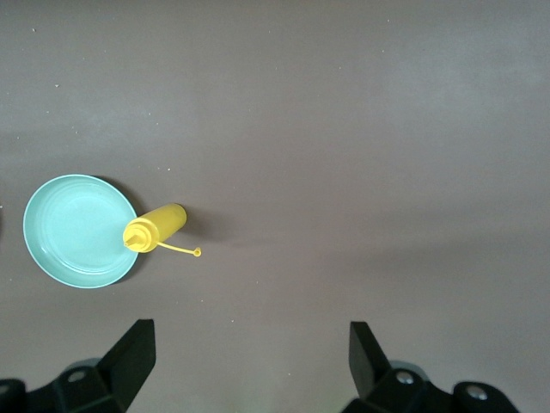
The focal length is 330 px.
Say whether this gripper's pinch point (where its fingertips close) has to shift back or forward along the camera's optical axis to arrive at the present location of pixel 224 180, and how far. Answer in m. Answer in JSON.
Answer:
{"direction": "forward", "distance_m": 0.398}

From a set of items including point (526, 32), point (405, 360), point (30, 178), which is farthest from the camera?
point (405, 360)

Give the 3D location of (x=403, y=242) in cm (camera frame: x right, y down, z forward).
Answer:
(22.1, 6.0, 57.9)

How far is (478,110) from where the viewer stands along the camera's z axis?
1.773ft

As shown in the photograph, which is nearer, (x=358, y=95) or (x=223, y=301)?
(x=358, y=95)

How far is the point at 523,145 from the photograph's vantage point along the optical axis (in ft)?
1.802

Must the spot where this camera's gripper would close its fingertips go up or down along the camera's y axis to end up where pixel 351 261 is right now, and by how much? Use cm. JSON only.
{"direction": "down", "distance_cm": 3.4}

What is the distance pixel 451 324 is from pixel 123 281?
60.3 cm

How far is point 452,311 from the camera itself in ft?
1.970

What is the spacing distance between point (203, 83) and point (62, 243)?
0.371 metres

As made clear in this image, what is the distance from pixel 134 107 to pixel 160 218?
0.208 metres

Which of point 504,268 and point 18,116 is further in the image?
point 504,268

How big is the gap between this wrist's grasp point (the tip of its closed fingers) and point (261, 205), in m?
0.411

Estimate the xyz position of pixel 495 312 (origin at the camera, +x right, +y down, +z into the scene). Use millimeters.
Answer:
(398, 191, 600)

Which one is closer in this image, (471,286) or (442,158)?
(442,158)

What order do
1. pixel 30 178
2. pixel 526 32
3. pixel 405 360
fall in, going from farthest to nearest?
pixel 405 360, pixel 30 178, pixel 526 32

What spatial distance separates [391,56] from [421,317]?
0.456 m

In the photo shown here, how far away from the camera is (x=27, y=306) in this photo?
60.7cm

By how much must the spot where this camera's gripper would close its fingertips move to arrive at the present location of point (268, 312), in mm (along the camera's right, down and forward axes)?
(-5, 131, 440)

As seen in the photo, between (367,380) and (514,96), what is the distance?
1.965ft

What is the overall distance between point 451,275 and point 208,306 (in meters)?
0.440

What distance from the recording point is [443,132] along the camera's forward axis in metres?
0.547

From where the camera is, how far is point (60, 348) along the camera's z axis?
62.0 cm

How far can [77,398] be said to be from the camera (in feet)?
0.310

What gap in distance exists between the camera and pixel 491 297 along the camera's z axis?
0.595 meters

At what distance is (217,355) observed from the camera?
0.620 m

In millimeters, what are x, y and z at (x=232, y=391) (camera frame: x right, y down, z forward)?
(-86, 353, 634)
